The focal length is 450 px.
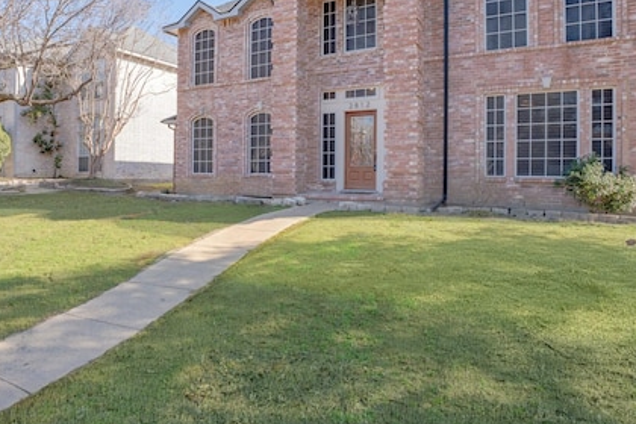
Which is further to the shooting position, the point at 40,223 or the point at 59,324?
the point at 40,223

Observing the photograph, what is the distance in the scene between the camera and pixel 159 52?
81.2 feet

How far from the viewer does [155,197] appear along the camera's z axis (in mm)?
14580

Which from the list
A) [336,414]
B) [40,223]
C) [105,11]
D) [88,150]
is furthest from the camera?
[88,150]

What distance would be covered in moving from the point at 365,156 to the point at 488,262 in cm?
746

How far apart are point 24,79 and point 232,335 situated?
24.5 meters

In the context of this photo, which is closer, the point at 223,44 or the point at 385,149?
the point at 385,149

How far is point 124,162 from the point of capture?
930 inches

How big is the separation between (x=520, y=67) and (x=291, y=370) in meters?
10.4

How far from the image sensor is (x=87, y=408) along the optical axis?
2740mm

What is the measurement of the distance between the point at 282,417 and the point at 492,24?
1147 centimetres

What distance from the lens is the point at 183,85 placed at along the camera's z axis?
15734mm

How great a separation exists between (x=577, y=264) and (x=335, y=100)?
8728mm

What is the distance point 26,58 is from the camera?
15060 mm

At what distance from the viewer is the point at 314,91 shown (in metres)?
13.2

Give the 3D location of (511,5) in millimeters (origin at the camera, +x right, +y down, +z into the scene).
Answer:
(4797, -5187, 11099)

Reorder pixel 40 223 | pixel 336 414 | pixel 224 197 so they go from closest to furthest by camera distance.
1. pixel 336 414
2. pixel 40 223
3. pixel 224 197

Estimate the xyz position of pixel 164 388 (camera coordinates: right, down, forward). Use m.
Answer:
(-1.02, 1.15, 2.97)

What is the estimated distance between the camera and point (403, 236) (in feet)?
24.1

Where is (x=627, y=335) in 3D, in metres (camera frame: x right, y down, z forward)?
(2.44, 0.96, 3.83)

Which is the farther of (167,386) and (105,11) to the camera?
(105,11)

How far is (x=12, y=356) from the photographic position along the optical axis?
11.1ft

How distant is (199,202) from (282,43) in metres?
5.30
